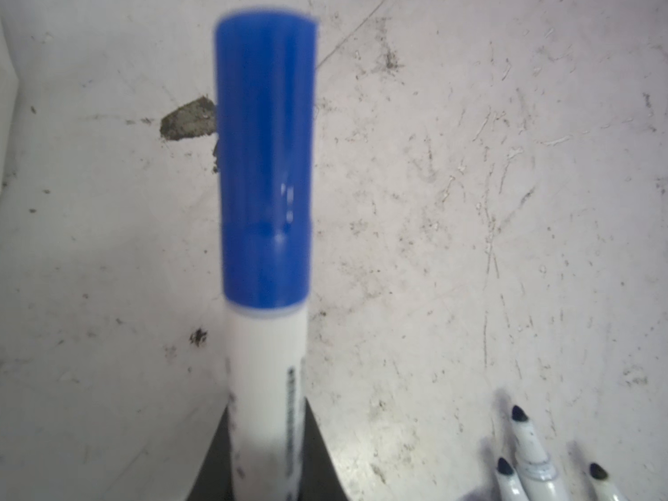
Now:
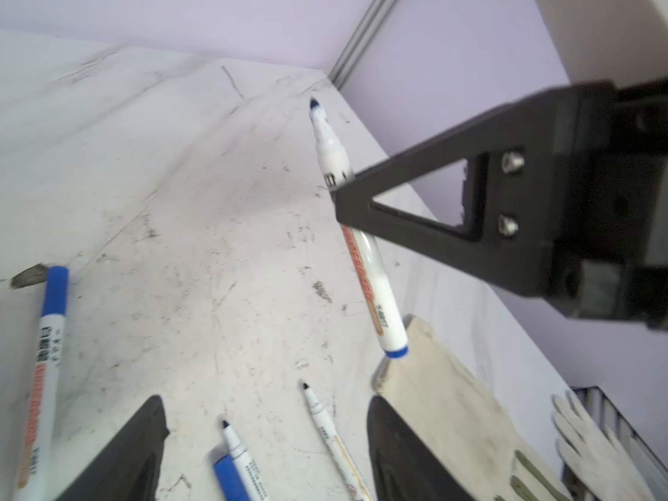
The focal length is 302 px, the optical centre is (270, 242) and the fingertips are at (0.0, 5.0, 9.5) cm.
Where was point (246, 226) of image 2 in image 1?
[565, 68]
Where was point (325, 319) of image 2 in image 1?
out of view
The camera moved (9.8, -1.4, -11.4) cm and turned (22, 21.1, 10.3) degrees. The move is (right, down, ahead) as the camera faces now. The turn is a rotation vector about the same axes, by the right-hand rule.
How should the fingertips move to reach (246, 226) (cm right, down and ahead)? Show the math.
Same point in image 1: (565, 68)
Lens distortion: small
Corrected for the turn = (565, 68) rotated by (-22, -21.1, -10.3) degrees = (364, 194)
Shift in x = 364 - 246 = 118 px
Pixels from centre = 364 - 270 = 94 px
Depth = (focal length × move right - pixels from centre × move ahead) / shift = (302 × 9.8 - 94 × (-11.4)) / 118 = (2959.6 - (-1071.6)) / 118 = 4031.2 / 118 = 34.2 cm
Right of the camera = (x - centre x) × depth / focal length = (246 - 270) × 34.2 / 302 = -2.7 cm
Down from the camera = (y - centre y) × depth / focal length = (226 - 242) × 34.2 / 302 = -1.8 cm
Offset = (right, down, depth) - fingertips = (-2.7, -1.8, 34.2) - (0.0, 5.0, 9.5) = (-2.7, -6.8, 24.7) cm
Between the fingers? no
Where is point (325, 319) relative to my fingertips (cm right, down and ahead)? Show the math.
Same point in image 1: out of view, so can't triangulate
Estimated depth ≈ 32.0 cm
Right of the camera ≈ 5.8 cm
Down from the camera ≈ 7.7 cm
Offset = (right, down, depth) - fingertips = (5.8, 7.7, 32.0) - (0.0, 5.0, 9.5) = (5.8, 2.7, 22.5) cm
Between the fingers? no
